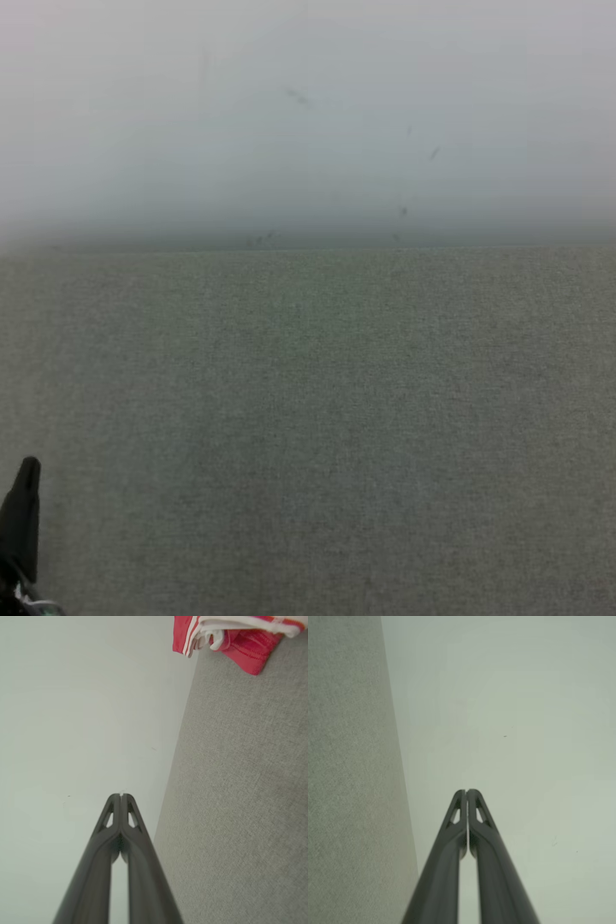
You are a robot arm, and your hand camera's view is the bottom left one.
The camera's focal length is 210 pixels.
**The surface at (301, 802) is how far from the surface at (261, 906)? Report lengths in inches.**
3.4 in

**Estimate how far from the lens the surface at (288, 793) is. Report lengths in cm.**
16.0 cm

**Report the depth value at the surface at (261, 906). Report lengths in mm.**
169 mm

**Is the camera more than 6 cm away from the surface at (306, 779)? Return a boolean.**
true

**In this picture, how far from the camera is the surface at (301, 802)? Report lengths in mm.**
149 mm

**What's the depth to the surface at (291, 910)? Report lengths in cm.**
14.5 cm

